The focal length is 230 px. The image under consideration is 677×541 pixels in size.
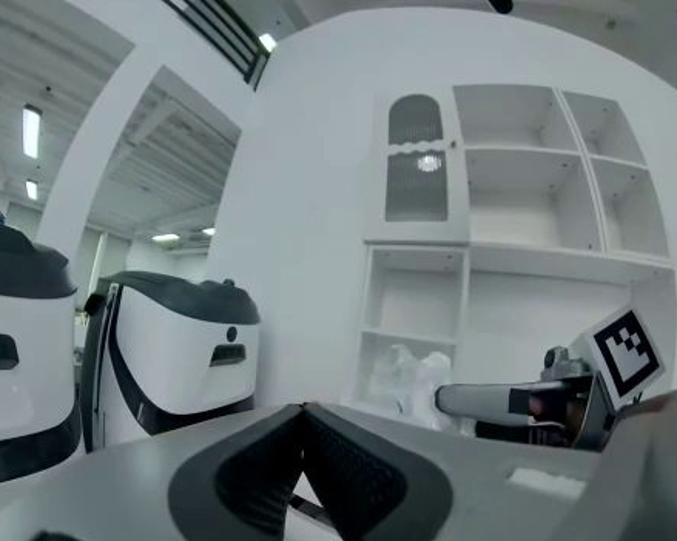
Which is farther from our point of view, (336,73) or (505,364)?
(336,73)

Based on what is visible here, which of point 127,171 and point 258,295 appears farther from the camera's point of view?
point 127,171

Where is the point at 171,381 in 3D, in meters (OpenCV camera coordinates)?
(-0.457, 0.310, 0.504)

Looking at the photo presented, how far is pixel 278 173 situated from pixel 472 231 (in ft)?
3.568

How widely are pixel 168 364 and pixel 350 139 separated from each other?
1.279 m

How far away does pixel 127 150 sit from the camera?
71.76 inches

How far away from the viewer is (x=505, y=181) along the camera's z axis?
2.508 ft

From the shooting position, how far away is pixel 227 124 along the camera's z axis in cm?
157.9

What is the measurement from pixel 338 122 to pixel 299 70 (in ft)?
3.035

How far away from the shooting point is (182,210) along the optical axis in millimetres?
3818

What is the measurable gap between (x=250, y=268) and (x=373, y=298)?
776mm

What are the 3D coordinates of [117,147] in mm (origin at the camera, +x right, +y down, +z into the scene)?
(-2409, -1465, 1768)

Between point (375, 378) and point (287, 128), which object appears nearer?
point (375, 378)

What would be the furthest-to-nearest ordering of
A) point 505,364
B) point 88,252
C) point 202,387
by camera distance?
point 88,252 > point 505,364 > point 202,387

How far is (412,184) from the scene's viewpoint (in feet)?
2.287

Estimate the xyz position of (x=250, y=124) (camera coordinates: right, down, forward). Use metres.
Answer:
(-0.676, -1.207, 1.640)

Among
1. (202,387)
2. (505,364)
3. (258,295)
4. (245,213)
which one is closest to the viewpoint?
(202,387)

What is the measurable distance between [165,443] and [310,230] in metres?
1.102

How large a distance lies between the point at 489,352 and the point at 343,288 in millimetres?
601

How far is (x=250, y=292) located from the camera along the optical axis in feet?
3.900

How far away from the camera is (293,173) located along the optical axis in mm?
1271

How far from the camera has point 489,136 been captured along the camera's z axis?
2.906ft

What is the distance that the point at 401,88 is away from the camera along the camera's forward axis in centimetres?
80.1
